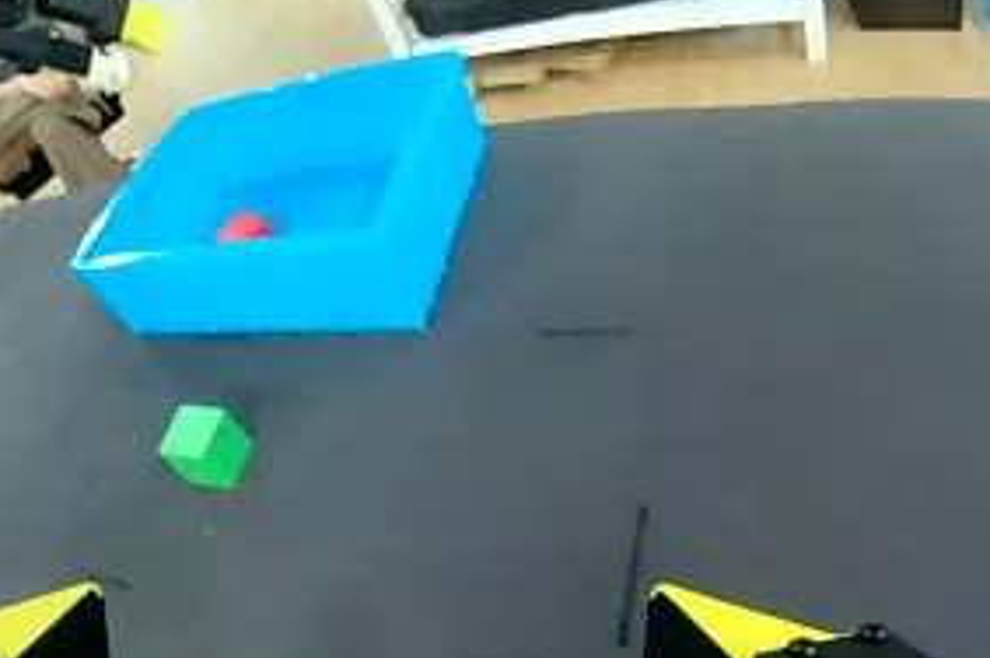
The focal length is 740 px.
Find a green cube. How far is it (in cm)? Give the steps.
Pixel: (204, 446)
Edges: (174, 420), (239, 473)
Size in pixels = √((239 − 174)² + (473 − 420)²) = 84 px
Real size ≈ 4.3 cm
Distance = focal length × real size / size in pixels = 740 × 4.3 / 84 = 37.9 cm
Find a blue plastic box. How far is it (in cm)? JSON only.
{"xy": [341, 278], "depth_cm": 36.5}
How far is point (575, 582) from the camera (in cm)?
26.8
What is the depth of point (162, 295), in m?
0.426
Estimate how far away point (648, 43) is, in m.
1.797
